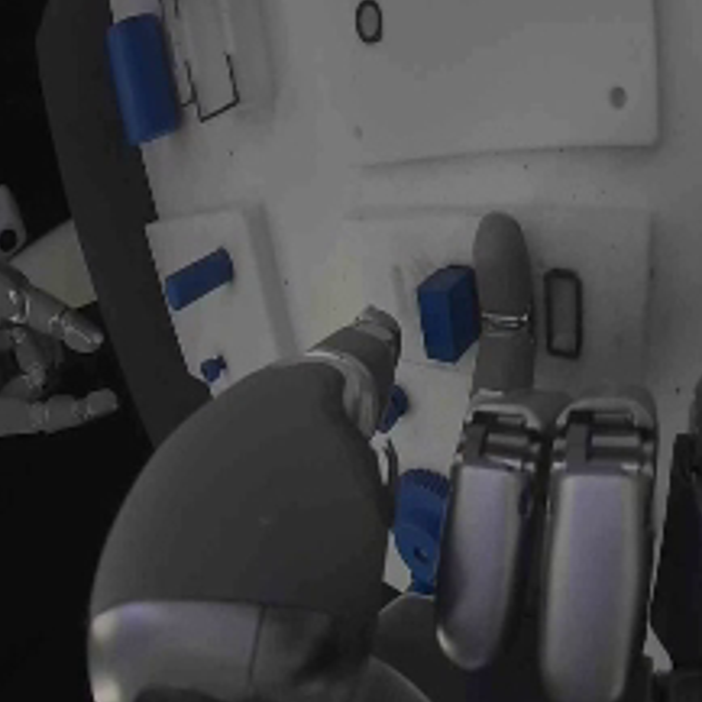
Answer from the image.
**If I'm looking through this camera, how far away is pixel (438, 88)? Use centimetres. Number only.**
12.3

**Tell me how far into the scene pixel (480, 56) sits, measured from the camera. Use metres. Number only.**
0.110

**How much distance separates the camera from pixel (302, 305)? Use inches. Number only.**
9.2

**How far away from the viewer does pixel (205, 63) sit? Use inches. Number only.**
7.4

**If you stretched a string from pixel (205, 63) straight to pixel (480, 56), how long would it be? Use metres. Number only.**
0.136

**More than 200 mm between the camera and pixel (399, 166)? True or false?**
false

